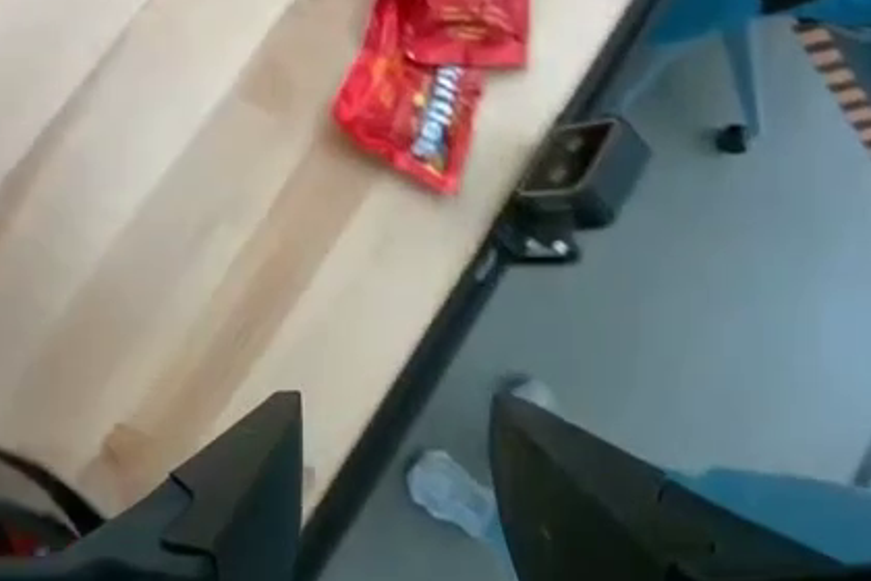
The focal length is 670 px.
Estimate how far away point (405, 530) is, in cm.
128.0
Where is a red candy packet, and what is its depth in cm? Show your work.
Location: (403, 111)
Endpoints: (356, 60), (473, 109)
Span in pixels = √((473 − 356)² + (109 − 60)²) = 127 px
Real span ≈ 6.2 cm
Depth = focal length × real span ÷ span in pixels = 670 × 6.2 ÷ 127 = 32.7 cm
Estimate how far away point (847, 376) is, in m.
1.736
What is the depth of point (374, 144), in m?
0.304
